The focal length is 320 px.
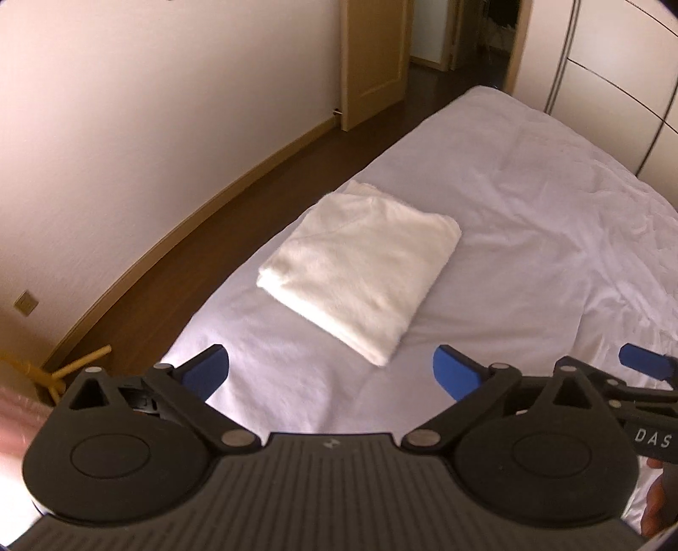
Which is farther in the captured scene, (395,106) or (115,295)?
(395,106)

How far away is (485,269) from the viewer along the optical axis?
52.7 centimetres

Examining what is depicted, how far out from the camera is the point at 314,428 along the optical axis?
1.207 ft

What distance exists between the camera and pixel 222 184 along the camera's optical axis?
56.26 inches

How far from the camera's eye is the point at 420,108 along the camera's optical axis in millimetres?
2188

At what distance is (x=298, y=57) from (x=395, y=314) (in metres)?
1.508

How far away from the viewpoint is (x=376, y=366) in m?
0.423

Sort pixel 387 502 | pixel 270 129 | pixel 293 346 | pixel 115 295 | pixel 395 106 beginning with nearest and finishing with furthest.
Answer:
pixel 387 502, pixel 293 346, pixel 115 295, pixel 270 129, pixel 395 106

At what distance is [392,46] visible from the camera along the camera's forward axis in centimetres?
178.1

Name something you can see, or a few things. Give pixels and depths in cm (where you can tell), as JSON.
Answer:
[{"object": "white bed", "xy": [530, 220], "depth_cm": 58.1}, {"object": "yellow wooden stand", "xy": [44, 376]}, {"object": "pale wall", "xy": [127, 127], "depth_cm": 86.3}, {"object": "cream fleecy garment", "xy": [360, 262], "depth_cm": 46.4}]

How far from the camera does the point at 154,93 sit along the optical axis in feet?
2.866

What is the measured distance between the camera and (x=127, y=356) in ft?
3.398

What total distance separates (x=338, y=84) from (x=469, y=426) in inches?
81.62

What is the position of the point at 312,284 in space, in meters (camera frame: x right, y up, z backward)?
(-0.026, -0.012, -0.444)

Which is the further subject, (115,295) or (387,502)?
(115,295)

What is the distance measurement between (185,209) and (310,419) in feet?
4.051

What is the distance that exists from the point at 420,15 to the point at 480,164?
10.532ft

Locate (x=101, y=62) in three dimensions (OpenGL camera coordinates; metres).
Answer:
(-0.735, 0.679, -0.625)
